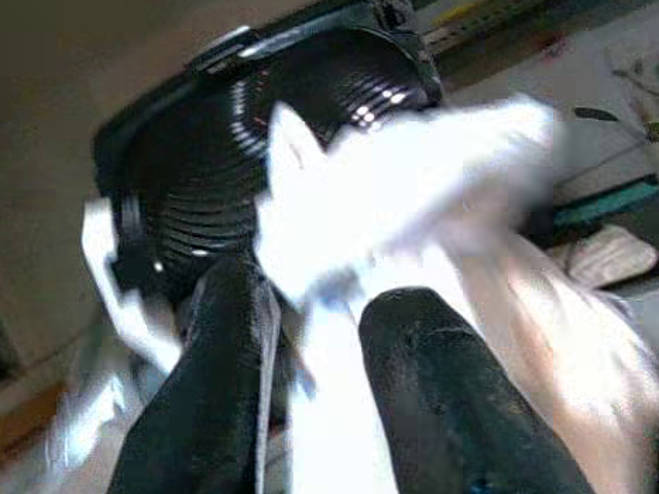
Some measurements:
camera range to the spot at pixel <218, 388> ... 6.4 cm
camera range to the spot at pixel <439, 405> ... 6.7 cm
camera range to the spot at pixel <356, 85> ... 67.8 cm
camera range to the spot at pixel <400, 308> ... 9.1 cm
